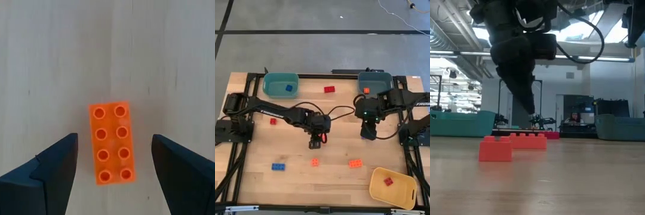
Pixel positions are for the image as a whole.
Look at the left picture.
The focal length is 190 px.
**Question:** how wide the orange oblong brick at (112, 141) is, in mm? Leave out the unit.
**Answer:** 31

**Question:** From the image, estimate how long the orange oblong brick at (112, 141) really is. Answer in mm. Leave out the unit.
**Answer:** 62

